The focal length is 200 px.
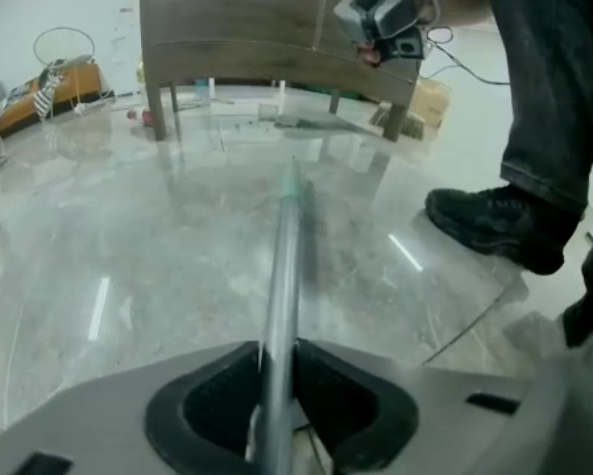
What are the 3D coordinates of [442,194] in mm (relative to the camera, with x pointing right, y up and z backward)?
(239, 70, -285)

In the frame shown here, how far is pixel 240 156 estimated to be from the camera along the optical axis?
1.139ft

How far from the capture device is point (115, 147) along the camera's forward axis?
346 millimetres

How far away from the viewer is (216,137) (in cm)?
41.9

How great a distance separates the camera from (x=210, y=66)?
32.3cm

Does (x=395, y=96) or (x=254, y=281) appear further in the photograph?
(x=395, y=96)

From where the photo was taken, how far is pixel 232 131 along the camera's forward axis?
0.47 m

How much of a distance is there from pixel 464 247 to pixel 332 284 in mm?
240

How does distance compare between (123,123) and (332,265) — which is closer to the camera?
(332,265)

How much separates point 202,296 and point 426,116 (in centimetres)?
290.7

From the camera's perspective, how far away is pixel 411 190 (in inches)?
14.22

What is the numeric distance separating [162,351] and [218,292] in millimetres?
60

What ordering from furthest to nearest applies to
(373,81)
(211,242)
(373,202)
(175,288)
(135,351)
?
1. (373,81)
2. (373,202)
3. (211,242)
4. (175,288)
5. (135,351)

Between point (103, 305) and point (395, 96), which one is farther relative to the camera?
point (395, 96)

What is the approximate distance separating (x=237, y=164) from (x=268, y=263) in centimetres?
22.0

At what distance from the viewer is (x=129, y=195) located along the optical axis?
21.6 cm

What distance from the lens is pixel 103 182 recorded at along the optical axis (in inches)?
9.15

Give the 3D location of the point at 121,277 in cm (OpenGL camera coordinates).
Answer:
(-15.2, -3.5, -13.4)

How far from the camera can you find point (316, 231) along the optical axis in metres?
0.22

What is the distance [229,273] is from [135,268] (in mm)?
89

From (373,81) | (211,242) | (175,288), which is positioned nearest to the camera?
(175,288)

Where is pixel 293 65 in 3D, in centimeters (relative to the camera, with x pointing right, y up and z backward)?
(-0.1, 41.1, -38.6)

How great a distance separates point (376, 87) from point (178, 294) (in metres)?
0.70
